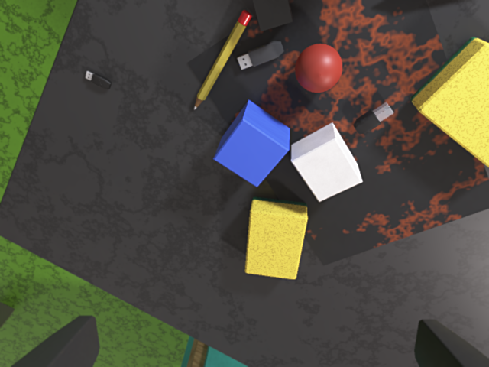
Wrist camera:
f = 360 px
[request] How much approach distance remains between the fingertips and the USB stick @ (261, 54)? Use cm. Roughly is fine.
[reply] I'd say 29 centimeters.
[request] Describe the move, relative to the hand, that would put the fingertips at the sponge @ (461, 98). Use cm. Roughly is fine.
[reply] 18 centimeters to the right, 4 centimeters up and 26 centimeters forward in the hand's frame.
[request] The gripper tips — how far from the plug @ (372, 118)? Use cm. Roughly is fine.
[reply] I estimate 31 centimeters.
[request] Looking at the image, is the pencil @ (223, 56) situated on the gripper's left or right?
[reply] Pretty sure it's left.
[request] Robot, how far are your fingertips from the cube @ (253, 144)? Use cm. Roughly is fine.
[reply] I estimate 27 centimeters.
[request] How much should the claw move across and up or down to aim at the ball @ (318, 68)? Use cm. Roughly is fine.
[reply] That's 5 centimeters to the right and 6 centimeters up.
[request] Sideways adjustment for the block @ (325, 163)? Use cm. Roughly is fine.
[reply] That's 7 centimeters to the right.
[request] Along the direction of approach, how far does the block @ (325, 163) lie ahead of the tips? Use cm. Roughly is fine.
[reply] That'd be 28 centimeters.
